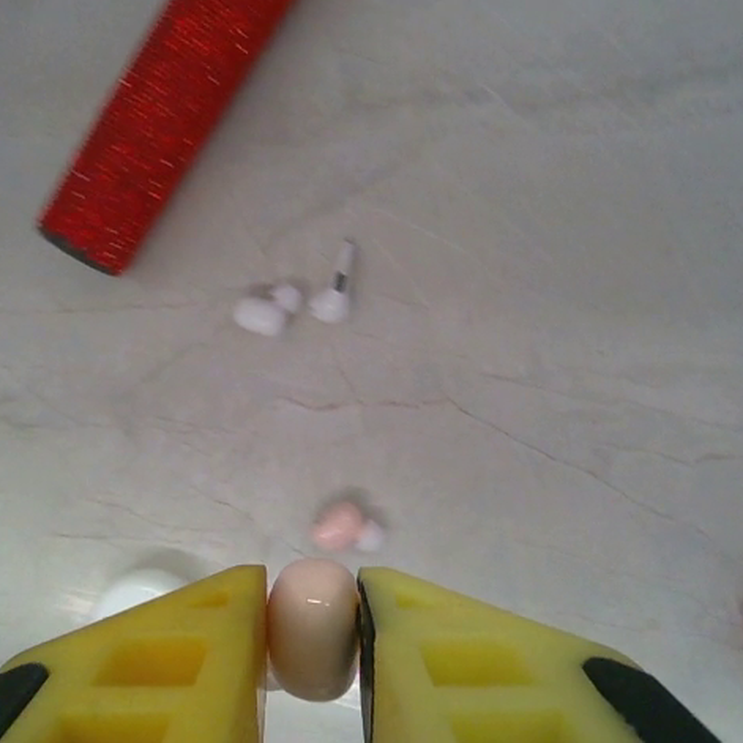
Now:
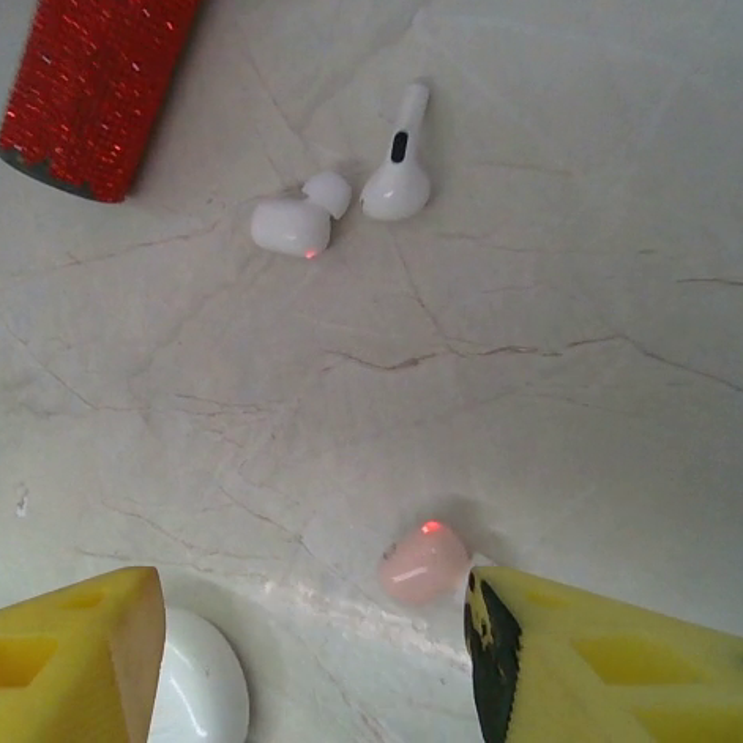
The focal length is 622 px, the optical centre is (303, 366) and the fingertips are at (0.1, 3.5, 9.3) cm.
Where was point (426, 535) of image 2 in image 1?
[341, 509]
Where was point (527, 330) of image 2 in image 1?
[400, 393]
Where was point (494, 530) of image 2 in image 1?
[378, 506]
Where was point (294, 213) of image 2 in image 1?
[267, 309]
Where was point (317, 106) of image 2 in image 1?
[278, 237]
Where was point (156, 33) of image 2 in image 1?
[168, 166]
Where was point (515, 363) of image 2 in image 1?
[393, 411]
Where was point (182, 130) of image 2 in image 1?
[171, 229]
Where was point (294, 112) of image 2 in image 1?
[261, 237]
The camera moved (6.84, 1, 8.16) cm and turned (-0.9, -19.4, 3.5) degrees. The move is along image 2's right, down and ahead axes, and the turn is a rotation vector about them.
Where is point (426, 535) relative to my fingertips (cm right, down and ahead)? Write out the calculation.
In image 1: (341, 509)
Lens distortion: small
Without the rotation = (341, 509) rotated by (0.9, 19.4, -3.5) degrees = (575, 501)
Shift in x = 575 - 426 = 149 px
Pixels from centre = 575 - 303 = 272 px
Depth = (focal length · move right - pixels from centre · move ahead) / shift = (622 · 6.84 - 272 · 8.16) / 149 = (4254.48 - 2219.52) / 149 = 2034.96 / 149 = 13.7 cm
Right of the camera = (x - centre x) · depth / focal length = (426 - 303) · 13.7 / 622 = 2.7 cm
Down from the camera = (y - centre y) · depth / focal length = (535 - 366) · 13.7 / 622 = 3.7 cm
From the fingertips = (right, down, depth) - fingertips = (2.7, 3.7, 13.7) - (0.1, 3.5, 9.3) = (2.6, 0.2, 4.4) cm
Between the fingers? no
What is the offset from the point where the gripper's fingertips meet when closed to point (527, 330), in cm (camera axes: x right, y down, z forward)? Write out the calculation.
In image 1: (400, 393)
Lens distortion: small
Without the rotation = (400, 393) rotated by (0.9, 19.4, -3.5) degrees = (639, 372)
Shift in x = 639 - 527 = 112 px
Pixels from centre = 639 - 303 = 336 px
Depth = (focal length · move right - pixels from centre · move ahead) / shift = (622 · 6.84 - 336 · 8.16) / 112 = (4254.48 - 2741.76) / 112 = 1512.72 / 112 = 13.5 cm
Right of the camera = (x - centre x) · depth / focal length = (527 - 303) · 13.5 / 622 = 4.9 cm
Down from the camera = (y - centre y) · depth / focal length = (330 - 366) · 13.5 / 622 = -0.8 cm
From the fingertips = (right, down, depth) - fingertips = (4.9, -0.8, 13.5) - (0.1, 3.5, 9.3) = (4.8, -4.3, 4.2) cm
Between the fingers? no
